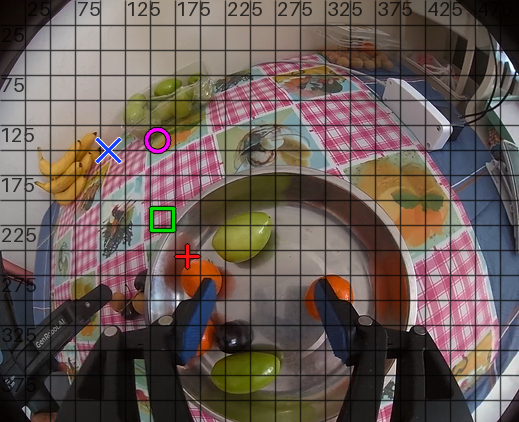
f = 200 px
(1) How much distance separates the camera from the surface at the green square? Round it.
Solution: 9 in
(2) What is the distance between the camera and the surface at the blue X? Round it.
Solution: 14 in
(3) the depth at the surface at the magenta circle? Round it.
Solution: 11 in
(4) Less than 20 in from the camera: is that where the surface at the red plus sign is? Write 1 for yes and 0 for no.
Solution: 1
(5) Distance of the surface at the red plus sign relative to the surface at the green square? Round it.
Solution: 3 in
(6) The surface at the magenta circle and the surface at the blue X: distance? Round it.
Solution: 8 in
